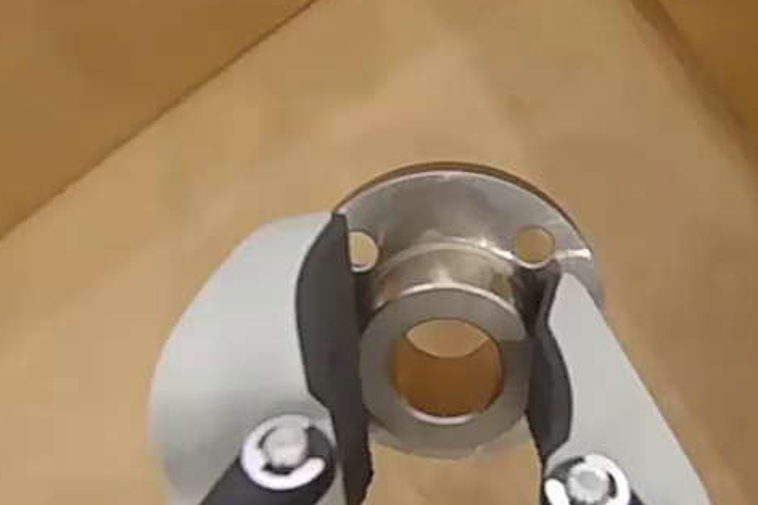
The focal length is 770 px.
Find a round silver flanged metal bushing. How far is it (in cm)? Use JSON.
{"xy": [461, 250], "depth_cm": 12.7}
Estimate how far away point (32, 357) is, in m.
0.20
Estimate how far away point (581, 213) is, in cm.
17.8
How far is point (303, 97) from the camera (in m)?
0.19
